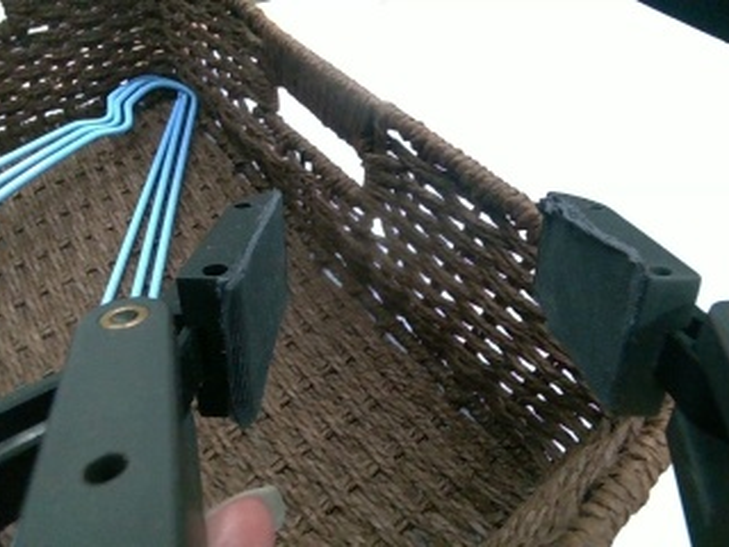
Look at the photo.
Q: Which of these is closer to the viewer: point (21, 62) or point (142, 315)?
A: From the camera's viewpoint, the closer of point (21, 62) and point (142, 315) is point (142, 315).
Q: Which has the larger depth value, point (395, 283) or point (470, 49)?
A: Between point (395, 283) and point (470, 49), the more distant from the lens is point (470, 49).
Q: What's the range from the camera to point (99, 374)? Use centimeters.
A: Point (99, 374) sits 6.5 centimetres from the camera.
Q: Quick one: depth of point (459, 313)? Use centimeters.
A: Point (459, 313) lies at roughly 20.6 centimetres from the camera.
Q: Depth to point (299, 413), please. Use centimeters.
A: The estimated depth of point (299, 413) from the camera is 22.7 centimetres.
